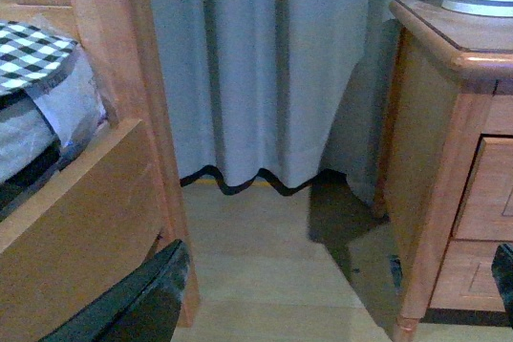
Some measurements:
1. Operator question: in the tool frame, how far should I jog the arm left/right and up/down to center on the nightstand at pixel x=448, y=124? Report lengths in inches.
The gripper should go 5.8 inches right and 3.5 inches down.
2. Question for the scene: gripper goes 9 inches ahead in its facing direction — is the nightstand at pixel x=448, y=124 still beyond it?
Yep
